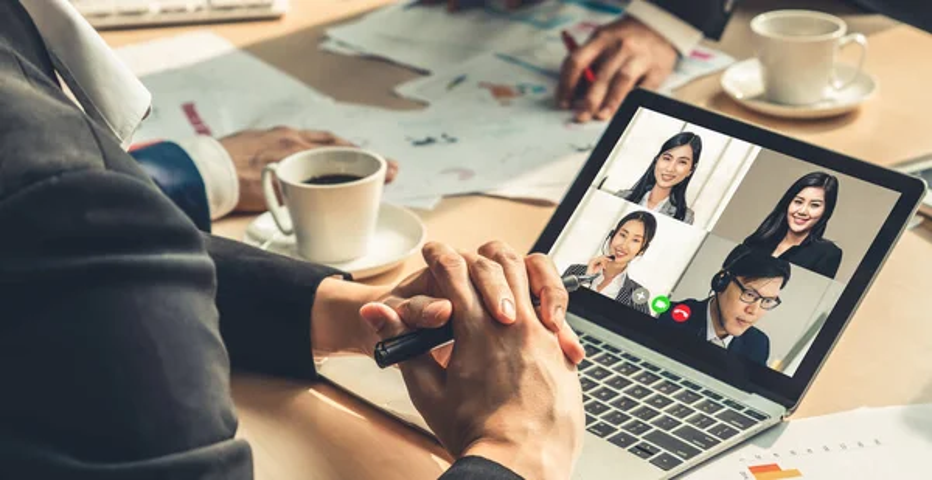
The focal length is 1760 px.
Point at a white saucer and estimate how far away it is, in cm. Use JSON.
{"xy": [381, 246], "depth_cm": 137.7}
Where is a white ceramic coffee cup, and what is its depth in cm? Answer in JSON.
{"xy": [326, 204], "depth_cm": 133.4}
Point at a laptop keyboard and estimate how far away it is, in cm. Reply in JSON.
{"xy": [654, 407], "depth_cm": 113.9}
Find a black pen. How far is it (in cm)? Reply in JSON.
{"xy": [441, 333], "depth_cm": 114.1}
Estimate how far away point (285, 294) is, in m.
1.23
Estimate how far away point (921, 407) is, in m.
1.15
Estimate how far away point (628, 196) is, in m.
1.24
